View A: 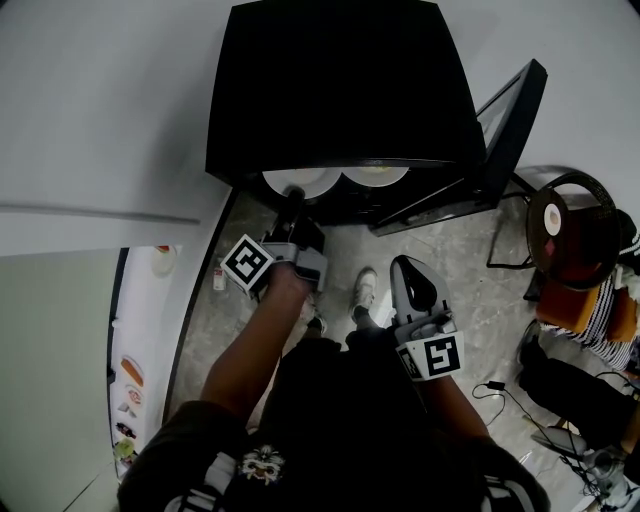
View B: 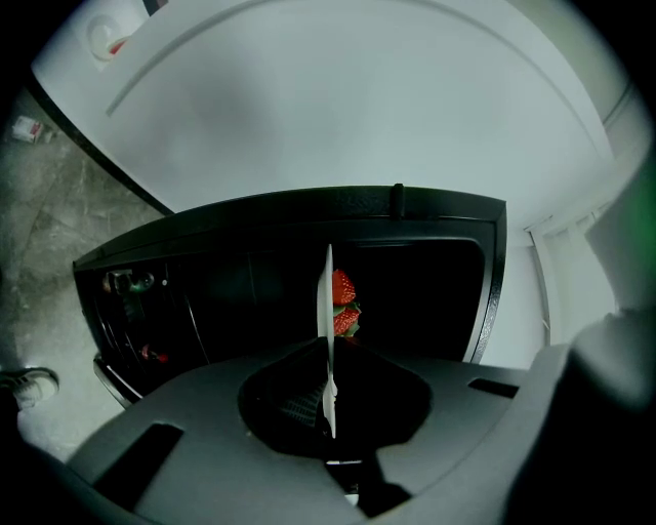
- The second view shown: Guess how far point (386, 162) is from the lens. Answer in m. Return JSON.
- {"answer_m": 0.485}
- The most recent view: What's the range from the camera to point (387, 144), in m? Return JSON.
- {"answer_m": 0.417}
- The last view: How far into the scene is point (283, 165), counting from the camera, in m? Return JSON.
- {"answer_m": 0.475}
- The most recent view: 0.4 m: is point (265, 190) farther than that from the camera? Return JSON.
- {"answer": true}
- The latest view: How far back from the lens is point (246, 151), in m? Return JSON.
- {"answer_m": 0.416}
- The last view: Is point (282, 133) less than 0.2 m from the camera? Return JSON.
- {"answer": false}
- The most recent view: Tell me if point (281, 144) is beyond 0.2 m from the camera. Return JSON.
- {"answer": true}
